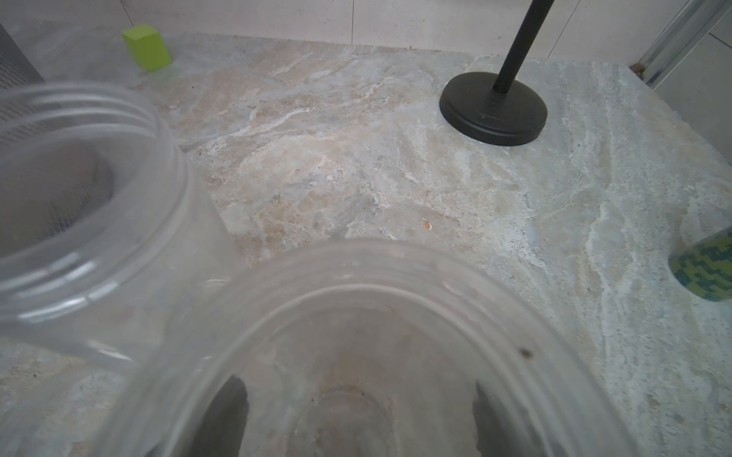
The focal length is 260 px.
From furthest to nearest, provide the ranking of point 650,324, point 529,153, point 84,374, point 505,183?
point 529,153 → point 505,183 → point 650,324 → point 84,374

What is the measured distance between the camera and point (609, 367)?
0.523 feet

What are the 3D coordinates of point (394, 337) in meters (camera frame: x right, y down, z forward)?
(0.025, 0.057, 0.162)

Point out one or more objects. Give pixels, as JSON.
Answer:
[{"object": "clear jar", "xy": [357, 277]}]

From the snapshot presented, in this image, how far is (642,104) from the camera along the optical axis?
1.049 ft

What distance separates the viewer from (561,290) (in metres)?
0.185

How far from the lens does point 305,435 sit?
134 millimetres

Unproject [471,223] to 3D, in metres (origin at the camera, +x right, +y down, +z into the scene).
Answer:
(0.096, -0.014, 0.212)

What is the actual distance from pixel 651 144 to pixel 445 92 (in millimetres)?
228

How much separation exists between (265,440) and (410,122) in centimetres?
28.5

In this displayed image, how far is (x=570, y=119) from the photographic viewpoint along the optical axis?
29.9 centimetres

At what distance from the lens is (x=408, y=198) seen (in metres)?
0.224

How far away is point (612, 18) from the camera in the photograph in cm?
35.6

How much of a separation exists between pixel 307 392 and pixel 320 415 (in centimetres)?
1.3

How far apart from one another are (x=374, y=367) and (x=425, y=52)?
0.402 meters

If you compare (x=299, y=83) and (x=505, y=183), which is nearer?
(x=505, y=183)

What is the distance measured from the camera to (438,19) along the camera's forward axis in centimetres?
36.7

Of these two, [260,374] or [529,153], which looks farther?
[529,153]
